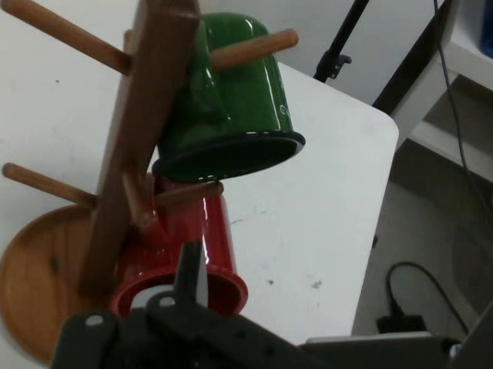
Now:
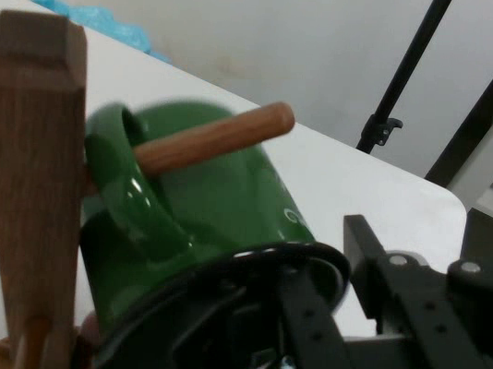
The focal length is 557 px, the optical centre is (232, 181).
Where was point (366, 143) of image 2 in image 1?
[321, 75]
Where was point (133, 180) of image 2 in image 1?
[207, 72]
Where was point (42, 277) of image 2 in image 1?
[143, 132]
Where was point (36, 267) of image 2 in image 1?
[142, 125]
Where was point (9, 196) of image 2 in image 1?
[144, 77]
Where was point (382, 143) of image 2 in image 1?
[334, 76]
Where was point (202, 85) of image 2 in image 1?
hidden
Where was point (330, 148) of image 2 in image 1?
[292, 76]
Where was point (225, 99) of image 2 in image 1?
hidden
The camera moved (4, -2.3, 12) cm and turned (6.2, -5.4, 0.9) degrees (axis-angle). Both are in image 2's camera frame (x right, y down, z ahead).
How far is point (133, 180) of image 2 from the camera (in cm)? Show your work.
Match in image 1: (207, 72)
Lens distortion: small
Without the rotation = (207, 72) rotated by (-6.2, 5.4, -0.9) degrees = (258, 134)
Shift in x = 258 - 133 = 125 px
Pixels from centre = 258 - 232 = 26 px
Depth = (focal length * move right - pixels from centre * move ahead) / shift = (557 * 4 - 26 * 12) / 125 = (2228 - 312) / 125 = 1916 / 125 = 15.3 cm
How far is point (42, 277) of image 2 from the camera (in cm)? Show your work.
Match in image 1: (143, 132)
Lens distortion: small
Without the rotation = (143, 132) rotated by (-6.2, 5.4, -0.9) degrees = (196, 194)
Shift in x = 196 - 42 = 154 px
Pixels from centre = 196 - 232 = -36 px
Depth = (focal length * move right - pixels from centre * move ahead) / shift = (557 * 4 - (-36) * 12) / 154 = (2228 - (-432)) / 154 = 2660 / 154 = 17.3 cm
